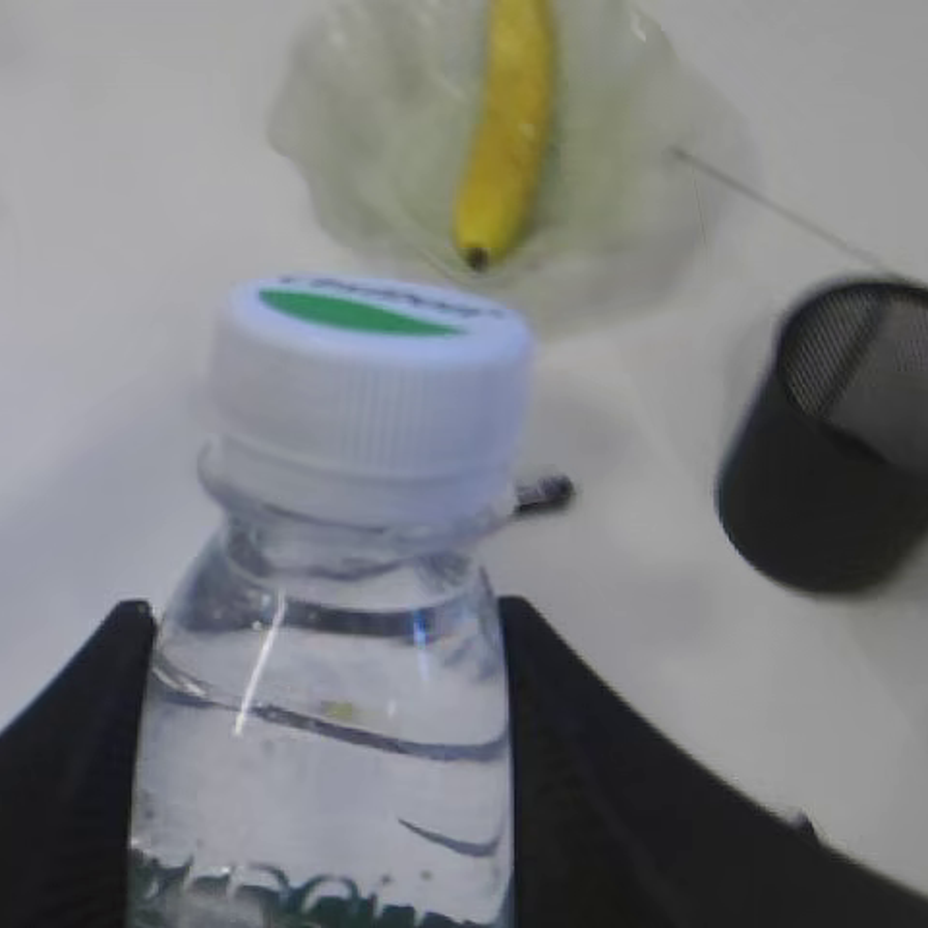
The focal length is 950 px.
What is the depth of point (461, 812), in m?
0.10
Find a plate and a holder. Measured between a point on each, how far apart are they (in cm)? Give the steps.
Plate: at (341, 95), depth ≈ 57.2 cm
Holder: at (836, 466), depth ≈ 33.8 cm
Gap in the image plane ≈ 27.4 cm
Depth gap = 57.2 − 33.8 = 23.4 cm
Total distance = √(gap in the image plane² + depth gap²) = √(27.4² + 23.4²) = 36.0 cm
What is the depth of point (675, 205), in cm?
53.2
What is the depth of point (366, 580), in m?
0.10
